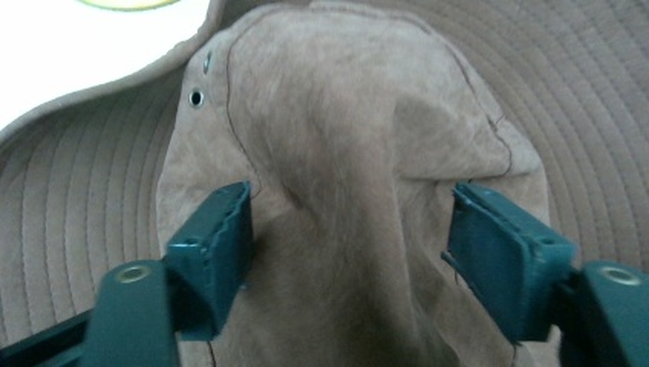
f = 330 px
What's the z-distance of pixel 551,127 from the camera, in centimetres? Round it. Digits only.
20
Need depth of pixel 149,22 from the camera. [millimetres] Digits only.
216
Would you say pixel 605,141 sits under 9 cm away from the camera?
No
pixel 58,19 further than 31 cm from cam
No
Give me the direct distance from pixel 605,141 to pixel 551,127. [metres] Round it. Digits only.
0.03
